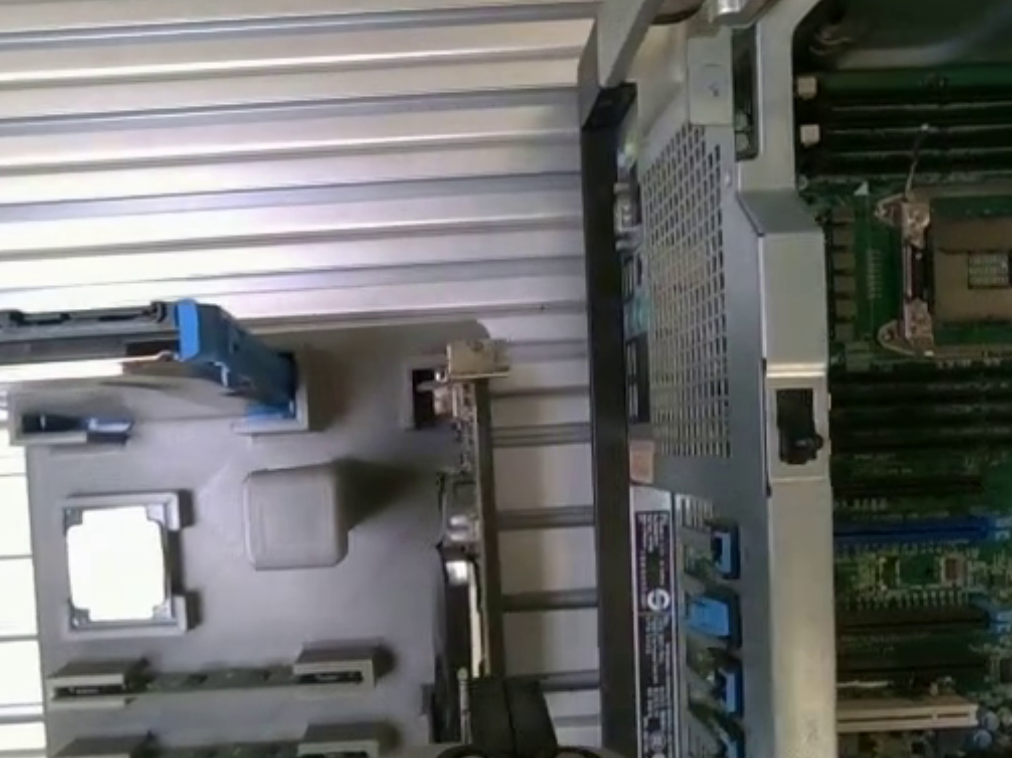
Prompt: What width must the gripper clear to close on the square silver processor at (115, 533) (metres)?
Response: about 0.045 metres

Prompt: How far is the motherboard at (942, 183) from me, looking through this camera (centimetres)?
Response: about 35.2 centimetres

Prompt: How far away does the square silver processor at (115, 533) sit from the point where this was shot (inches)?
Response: about 14.0 inches

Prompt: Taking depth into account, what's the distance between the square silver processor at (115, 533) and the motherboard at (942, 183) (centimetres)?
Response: about 40.4 centimetres

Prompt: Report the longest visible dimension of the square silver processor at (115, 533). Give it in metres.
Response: about 0.064 metres

